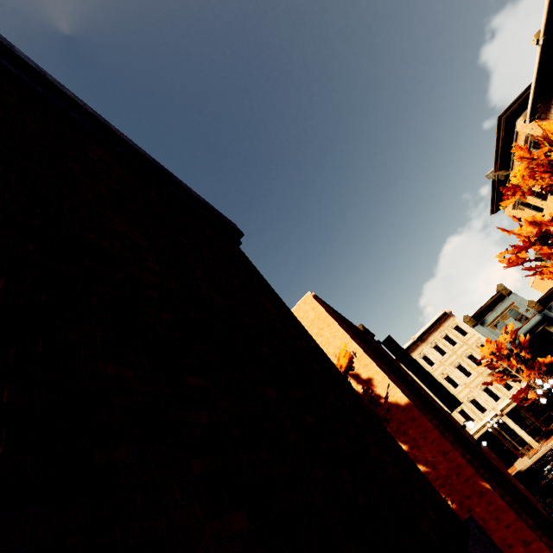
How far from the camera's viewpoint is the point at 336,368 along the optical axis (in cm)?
420

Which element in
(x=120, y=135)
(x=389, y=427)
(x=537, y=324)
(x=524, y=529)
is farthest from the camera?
(x=537, y=324)

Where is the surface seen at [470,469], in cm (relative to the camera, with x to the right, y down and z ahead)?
(569, 566, 811)

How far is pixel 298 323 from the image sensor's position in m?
4.74

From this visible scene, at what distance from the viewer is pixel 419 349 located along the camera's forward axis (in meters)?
33.2

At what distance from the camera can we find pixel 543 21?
13.2 meters

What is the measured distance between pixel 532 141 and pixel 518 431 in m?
25.5

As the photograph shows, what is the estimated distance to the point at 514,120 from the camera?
18.7 meters

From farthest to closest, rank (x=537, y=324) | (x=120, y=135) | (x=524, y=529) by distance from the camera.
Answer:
(x=537, y=324) > (x=524, y=529) > (x=120, y=135)

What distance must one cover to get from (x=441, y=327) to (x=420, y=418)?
2789 centimetres

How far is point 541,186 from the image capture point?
38.7ft

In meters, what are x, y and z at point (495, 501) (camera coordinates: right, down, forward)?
(6.02, 6.18, 7.60)

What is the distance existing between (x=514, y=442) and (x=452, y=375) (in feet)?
24.9

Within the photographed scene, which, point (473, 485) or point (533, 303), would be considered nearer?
point (473, 485)

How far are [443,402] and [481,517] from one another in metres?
8.27

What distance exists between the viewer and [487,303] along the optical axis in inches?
1202

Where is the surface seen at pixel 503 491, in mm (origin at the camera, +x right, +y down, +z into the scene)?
(6383, 6043, 7781)

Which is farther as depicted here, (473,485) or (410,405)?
(410,405)

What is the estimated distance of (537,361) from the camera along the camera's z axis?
24891 millimetres

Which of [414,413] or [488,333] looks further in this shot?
[488,333]

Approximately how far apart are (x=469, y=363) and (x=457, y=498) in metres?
27.4

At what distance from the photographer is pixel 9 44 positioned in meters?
3.79

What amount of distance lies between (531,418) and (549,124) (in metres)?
27.0
